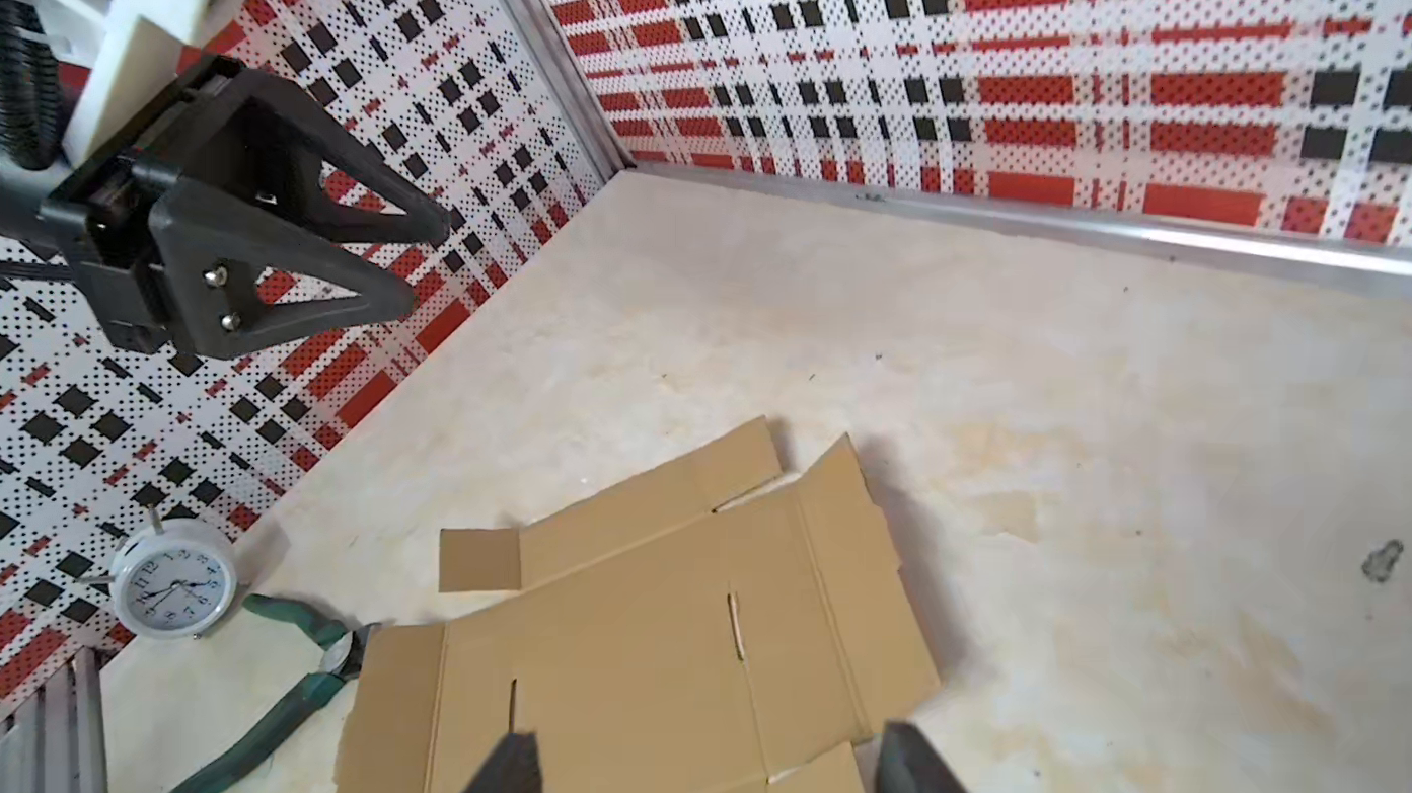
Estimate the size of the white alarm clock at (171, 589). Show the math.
Physical span ≈ 9.3 cm
Edges: (165, 637), (182, 519)
Apparent span = √((182 − 165)² + (637 − 519)²) = 119 px
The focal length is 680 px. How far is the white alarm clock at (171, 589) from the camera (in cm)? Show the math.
Depth = focal length × physical span ÷ apparent span = 680 × 9.3 ÷ 119 = 53.1 cm
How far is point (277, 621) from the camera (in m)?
0.563
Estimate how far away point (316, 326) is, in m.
0.268
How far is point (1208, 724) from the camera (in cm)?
27.4
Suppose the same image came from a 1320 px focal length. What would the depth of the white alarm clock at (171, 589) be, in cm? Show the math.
Depth = focal length × physical span ÷ apparent span = 1320 × 9.3 ÷ 119 = 103.2 cm
